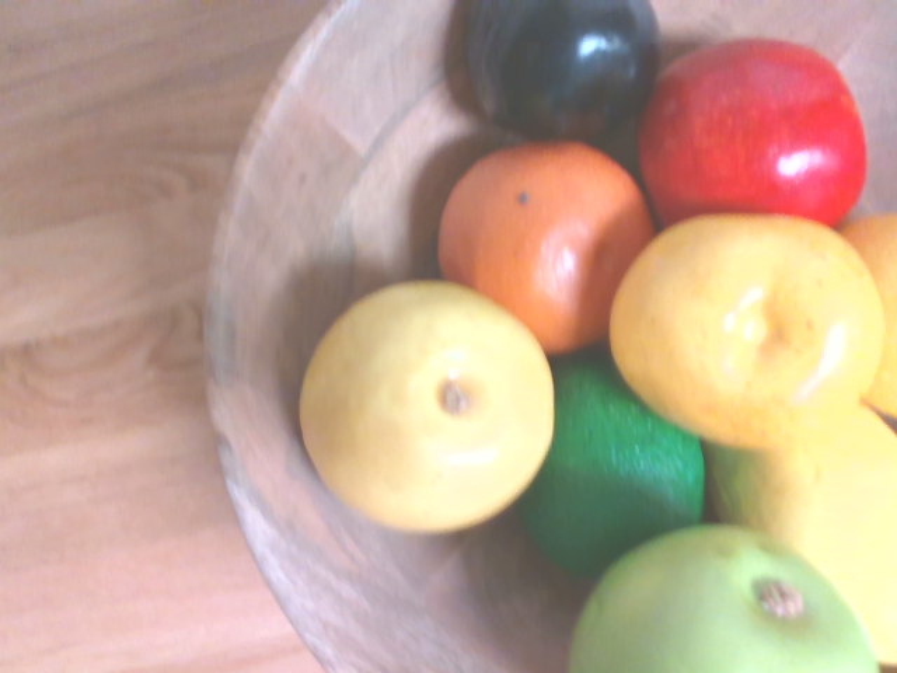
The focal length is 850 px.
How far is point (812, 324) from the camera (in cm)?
23.3
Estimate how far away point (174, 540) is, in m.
0.362
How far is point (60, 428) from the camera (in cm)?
36.8
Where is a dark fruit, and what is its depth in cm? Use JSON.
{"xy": [562, 59], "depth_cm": 25.9}
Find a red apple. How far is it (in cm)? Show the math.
Location: (754, 133)
Edges: (752, 39), (752, 212)
Apparent size = 212 - 39 = 173 px
Physical size ≈ 5.5 cm
Depth = focal length × physical size / apparent size = 850 × 5.5 / 173 = 27.0 cm
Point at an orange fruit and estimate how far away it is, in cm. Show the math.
Location: (548, 246)
Edges: (465, 173), (619, 284)
Apparent size = √((619 - 465)² + (284 - 173)²) = 190 px
Physical size ≈ 6.4 cm
Depth = focal length × physical size / apparent size = 850 × 6.4 / 190 = 28.6 cm
